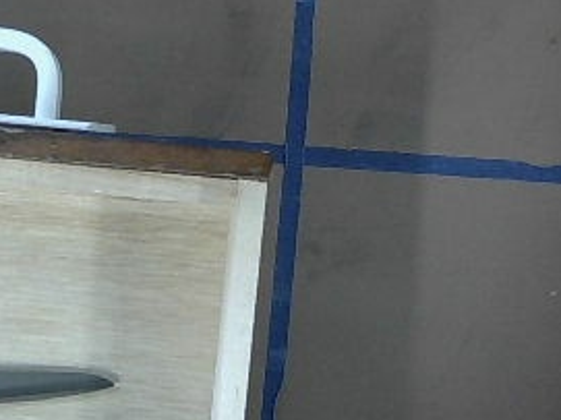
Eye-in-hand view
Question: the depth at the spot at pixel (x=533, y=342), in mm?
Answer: 511 mm

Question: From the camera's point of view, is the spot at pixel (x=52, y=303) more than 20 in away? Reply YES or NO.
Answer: NO

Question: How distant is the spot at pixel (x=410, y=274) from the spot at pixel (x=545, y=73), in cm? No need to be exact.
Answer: 12 cm

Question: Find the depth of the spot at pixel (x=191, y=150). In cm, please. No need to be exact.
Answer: 31 cm

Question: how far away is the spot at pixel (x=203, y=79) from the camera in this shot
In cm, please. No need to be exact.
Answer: 47 cm

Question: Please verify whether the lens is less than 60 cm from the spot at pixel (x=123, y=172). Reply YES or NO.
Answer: YES

